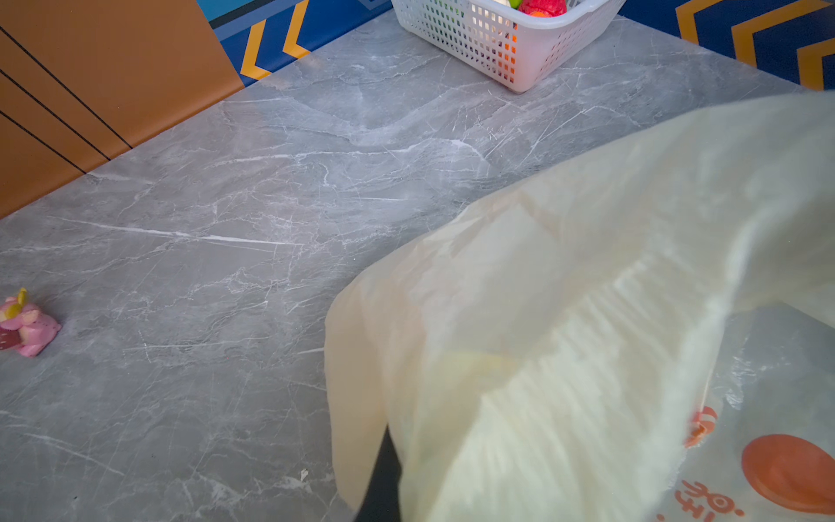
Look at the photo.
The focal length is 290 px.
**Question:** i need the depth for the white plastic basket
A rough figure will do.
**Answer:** 35 centimetres

